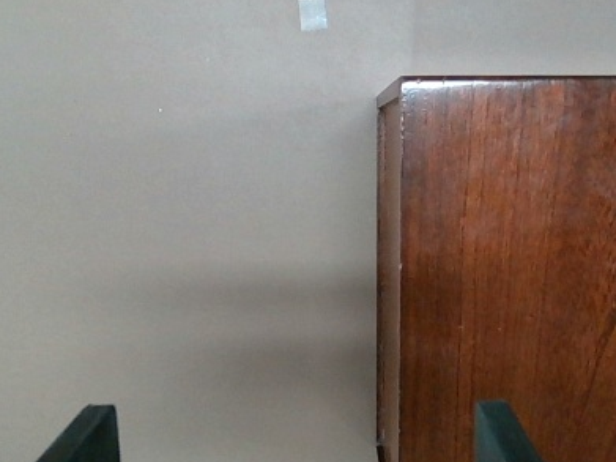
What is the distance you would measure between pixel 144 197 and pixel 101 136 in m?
0.07

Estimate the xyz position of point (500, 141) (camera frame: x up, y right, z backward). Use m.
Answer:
(0.053, 0.112, -0.351)

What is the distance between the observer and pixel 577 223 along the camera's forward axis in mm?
358

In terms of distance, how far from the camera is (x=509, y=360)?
372mm

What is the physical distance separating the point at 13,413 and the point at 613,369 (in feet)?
1.80

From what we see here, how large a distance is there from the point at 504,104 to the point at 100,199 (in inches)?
15.45

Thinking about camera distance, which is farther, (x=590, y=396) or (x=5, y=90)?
(x=5, y=90)

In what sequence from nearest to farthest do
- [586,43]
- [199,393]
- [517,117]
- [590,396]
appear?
1. [517,117]
2. [590,396]
3. [586,43]
4. [199,393]

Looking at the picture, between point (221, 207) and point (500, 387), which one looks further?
point (221, 207)

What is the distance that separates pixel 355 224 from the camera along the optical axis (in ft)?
1.90

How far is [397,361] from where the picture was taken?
0.38 meters

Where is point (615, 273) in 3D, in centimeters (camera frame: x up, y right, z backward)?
(-2.5, 18.4, -36.2)

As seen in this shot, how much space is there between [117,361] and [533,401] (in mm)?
400

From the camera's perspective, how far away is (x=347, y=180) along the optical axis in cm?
57.1

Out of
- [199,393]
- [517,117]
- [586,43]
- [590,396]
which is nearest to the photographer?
[517,117]

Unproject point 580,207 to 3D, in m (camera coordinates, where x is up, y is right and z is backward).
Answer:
(0.014, 0.161, -0.356)

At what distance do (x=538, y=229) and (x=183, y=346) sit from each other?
37.2cm

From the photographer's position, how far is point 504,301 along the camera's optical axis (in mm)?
366

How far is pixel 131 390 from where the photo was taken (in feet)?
2.01

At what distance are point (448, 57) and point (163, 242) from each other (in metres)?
0.32

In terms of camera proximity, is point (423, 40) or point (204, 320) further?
point (204, 320)

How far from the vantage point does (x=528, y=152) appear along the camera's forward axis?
1.154ft

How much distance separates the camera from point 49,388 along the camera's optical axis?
0.61 metres
